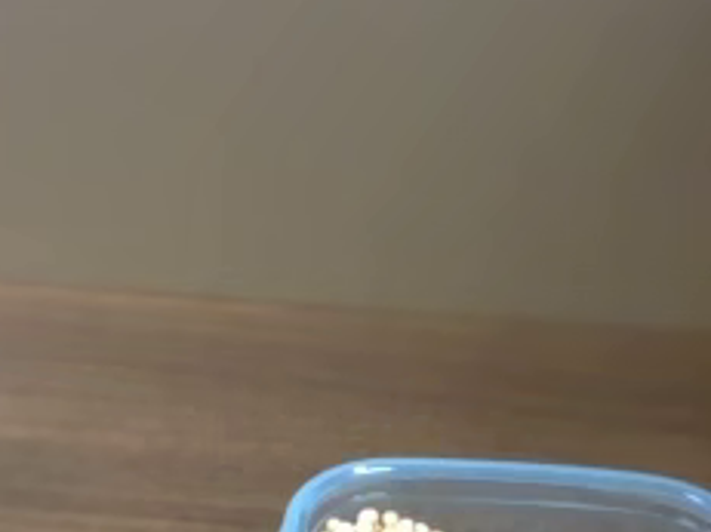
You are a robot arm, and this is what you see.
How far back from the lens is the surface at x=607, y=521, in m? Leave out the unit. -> 0.341
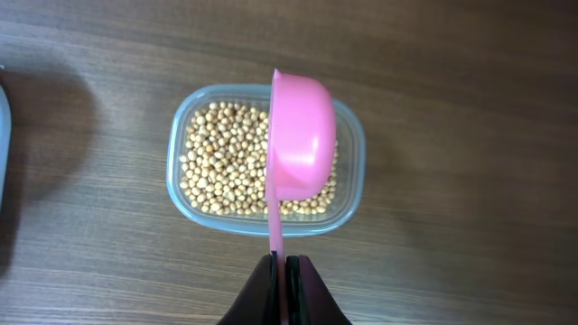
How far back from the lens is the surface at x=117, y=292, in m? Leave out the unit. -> 0.285
